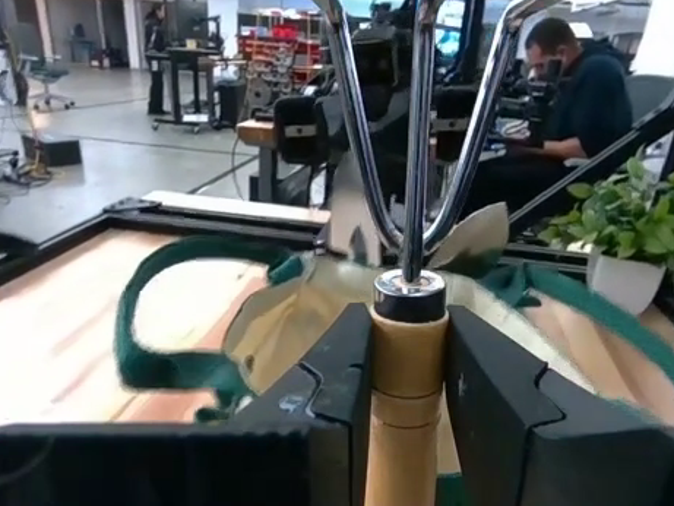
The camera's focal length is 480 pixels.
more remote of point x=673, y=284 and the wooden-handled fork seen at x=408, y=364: point x=673, y=284
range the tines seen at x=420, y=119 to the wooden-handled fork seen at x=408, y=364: 1.9 inches
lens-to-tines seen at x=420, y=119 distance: 3.7 inches
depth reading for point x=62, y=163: 163.3 inches
